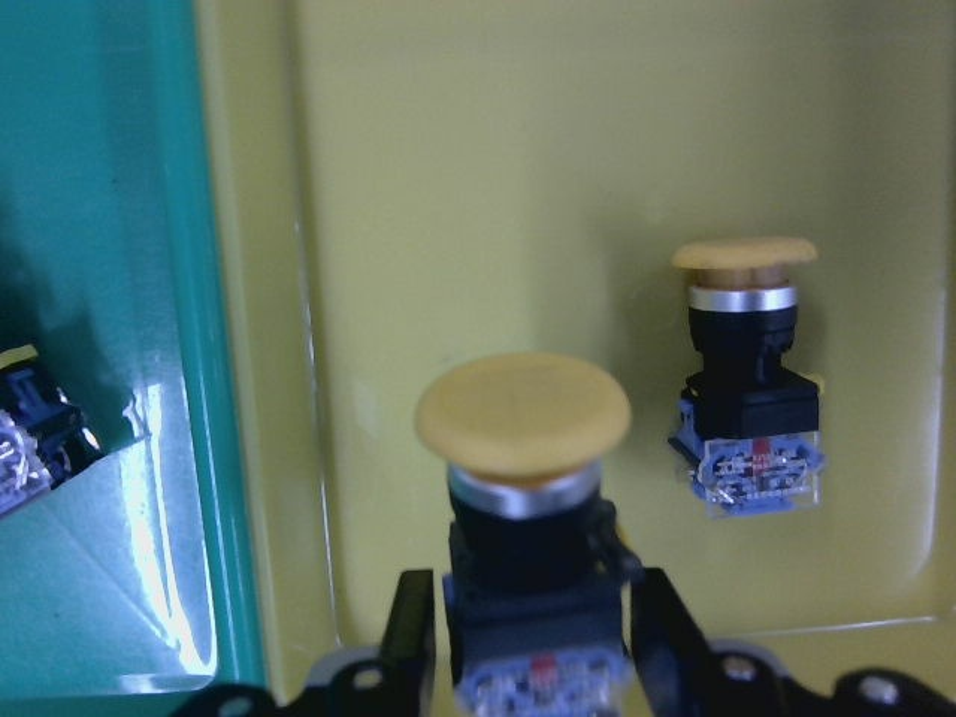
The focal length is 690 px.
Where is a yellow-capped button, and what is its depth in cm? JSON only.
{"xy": [523, 418], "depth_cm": 13.2}
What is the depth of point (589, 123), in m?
0.21
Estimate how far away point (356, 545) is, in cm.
22.4
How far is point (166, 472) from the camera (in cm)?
21.4
